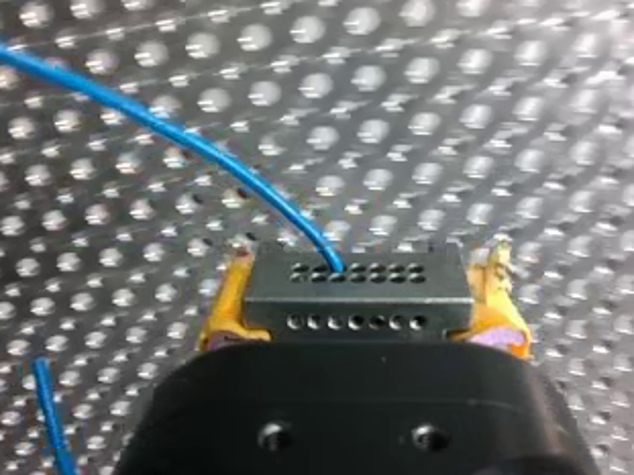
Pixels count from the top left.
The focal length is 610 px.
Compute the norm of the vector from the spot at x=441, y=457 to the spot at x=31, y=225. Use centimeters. The distance is about 25.3 cm.
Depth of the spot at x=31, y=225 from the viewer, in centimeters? Depth: 27.5 cm.
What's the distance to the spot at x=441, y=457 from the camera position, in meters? Depth: 0.065 m.
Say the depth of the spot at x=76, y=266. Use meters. It's 0.282 m away.
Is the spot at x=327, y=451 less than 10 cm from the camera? Yes
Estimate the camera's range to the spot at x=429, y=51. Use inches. Estimated at 8.8 in.
